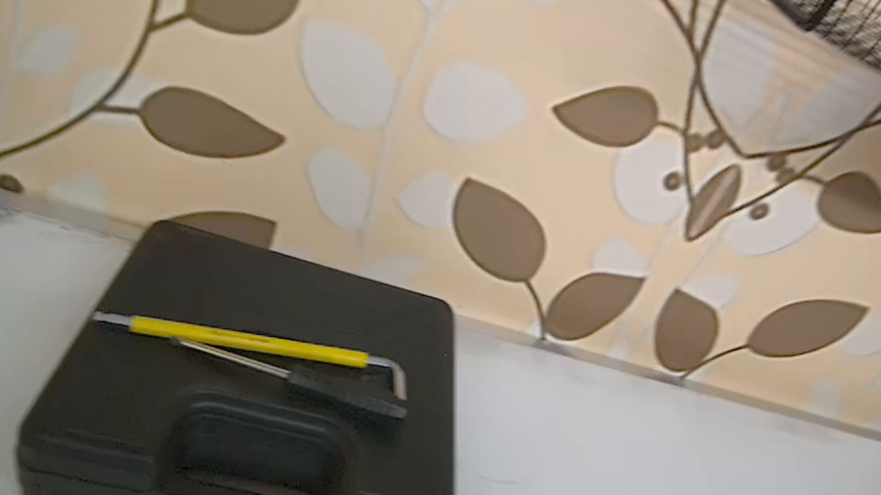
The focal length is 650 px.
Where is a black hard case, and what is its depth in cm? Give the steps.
Position in the image: (244, 413)
Edge pixels: (62, 359), (454, 433)
Span in the image = √((454 - 62)² + (433 - 359)²) = 399 px
Physical span ≈ 22.5 cm
Distance = focal length · physical span / span in the image = 650 · 22.5 / 399 = 36.7 cm
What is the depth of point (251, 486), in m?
0.37
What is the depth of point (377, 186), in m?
0.55
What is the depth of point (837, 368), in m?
0.68
